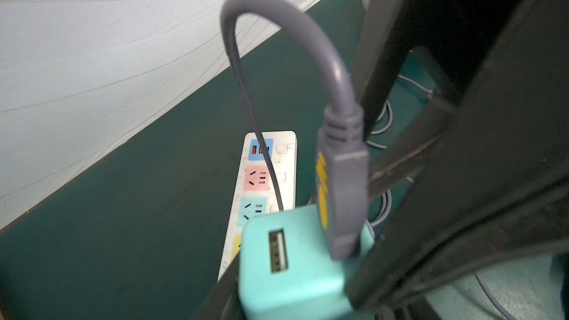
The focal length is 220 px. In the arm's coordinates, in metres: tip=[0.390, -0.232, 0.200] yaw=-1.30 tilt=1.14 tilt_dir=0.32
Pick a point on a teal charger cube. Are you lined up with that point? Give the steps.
Teal charger cube: at (300, 278)
Where the gripper would land, going straight down: (305, 253)
Error right in the picture ≈ 0.002 m
Error up in the picture ≈ -0.013 m
Picture right, in the arm's axes = (cos(yaw), sin(yaw)) = (cos(-1.30), sin(-1.30)) = (0.267, -0.964)
Picture up, in the arm's axes = (-sin(yaw), cos(yaw)) = (0.964, 0.267)
Move = error right × picture right + error up × picture up = 0.002 × (0.267, -0.964) + (-0.013) × (0.964, 0.267) = (-0.012, -0.005) m
New position = tip + move = (0.390, -0.232) + (-0.012, -0.005) = (0.378, -0.237) m
Distance to move = √((-0.012)² + (-0.005)²) = 0.013 m
Lined up (within 0.02 m)? 0.013 < 0.02, so yes
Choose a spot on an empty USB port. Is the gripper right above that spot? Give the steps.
Empty USB port: at (279, 250)
Where the gripper would land, going straight down: (305, 253)
Error right in the picture ≈ -0.006 m
Error up in the picture ≈ -0.006 m
Picture right, in the arm's axes = (cos(yaw), sin(yaw)) = (cos(-1.30), sin(-1.30)) = (0.267, -0.964)
Picture up, in the arm's axes = (-sin(yaw), cos(yaw)) = (0.964, 0.267)
Move = error right × picture right + error up × picture up = -0.006 × (0.267, -0.964) + (-0.006) × (0.964, 0.267) = (-0.007, 0.004) m
New position = tip + move = (0.390, -0.232) + (-0.007, 0.004) = (0.383, -0.228) m
Distance to move = √((-0.007)² + 0.004²) = 0.008 m
Lined up (within 0.02 m)? 0.008 < 0.02, so yes
